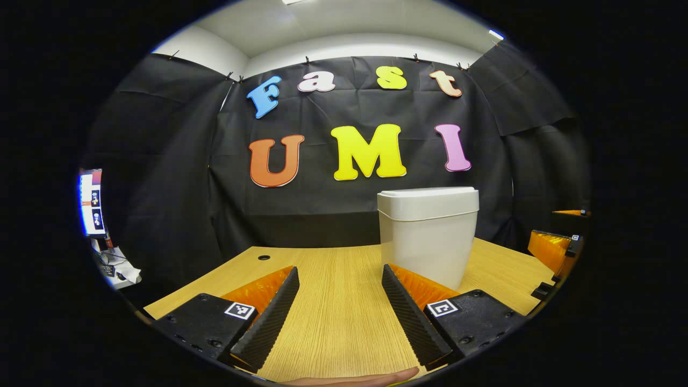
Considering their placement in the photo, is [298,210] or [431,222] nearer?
[431,222]

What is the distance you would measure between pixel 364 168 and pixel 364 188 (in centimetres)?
10.3

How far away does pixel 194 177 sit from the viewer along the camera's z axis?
0.61 metres

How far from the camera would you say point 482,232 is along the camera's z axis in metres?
0.65

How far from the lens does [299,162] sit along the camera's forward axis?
29.89 inches

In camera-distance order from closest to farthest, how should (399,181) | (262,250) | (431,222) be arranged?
(431,222) < (262,250) < (399,181)

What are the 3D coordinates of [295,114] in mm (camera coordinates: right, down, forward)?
(-235, -492, 765)

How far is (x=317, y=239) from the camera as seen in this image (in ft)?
2.39

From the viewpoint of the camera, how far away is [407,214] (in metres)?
0.25

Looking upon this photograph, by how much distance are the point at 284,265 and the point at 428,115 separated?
3.477 feet

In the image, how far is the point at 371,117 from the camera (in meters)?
0.76

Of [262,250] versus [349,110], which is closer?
[262,250]

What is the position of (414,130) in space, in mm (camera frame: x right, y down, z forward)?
(372, -396, 762)

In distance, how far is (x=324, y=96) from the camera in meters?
0.76

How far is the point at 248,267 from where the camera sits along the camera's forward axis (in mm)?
489

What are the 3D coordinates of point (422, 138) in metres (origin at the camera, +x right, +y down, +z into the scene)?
(0.411, -0.347, 0.759)

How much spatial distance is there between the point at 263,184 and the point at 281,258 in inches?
15.78

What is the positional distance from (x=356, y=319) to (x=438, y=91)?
4.186ft

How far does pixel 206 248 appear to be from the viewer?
637 mm

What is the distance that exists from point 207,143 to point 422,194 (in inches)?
39.66

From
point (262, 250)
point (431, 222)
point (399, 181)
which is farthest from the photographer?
point (399, 181)

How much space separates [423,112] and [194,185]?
4.174 feet

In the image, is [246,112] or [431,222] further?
[246,112]
